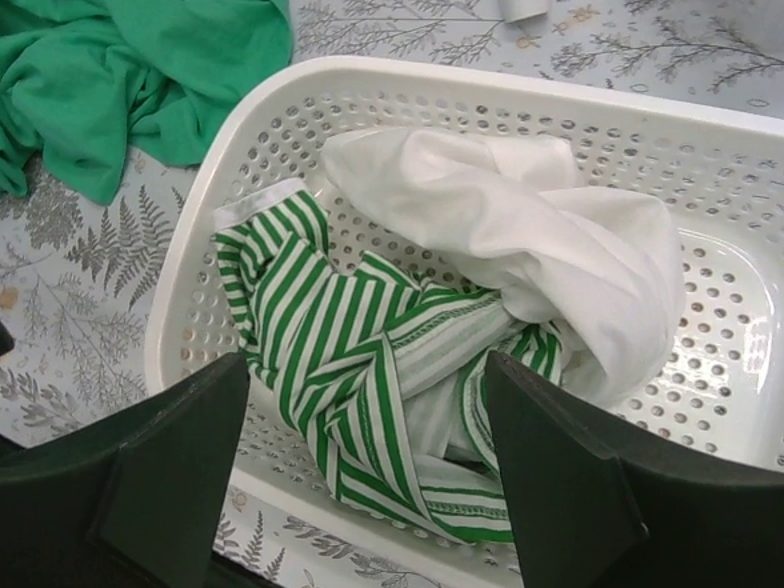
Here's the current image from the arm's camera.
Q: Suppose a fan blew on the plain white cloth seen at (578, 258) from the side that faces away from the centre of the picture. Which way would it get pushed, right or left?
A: left
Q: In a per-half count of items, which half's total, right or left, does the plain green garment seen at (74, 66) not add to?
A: right
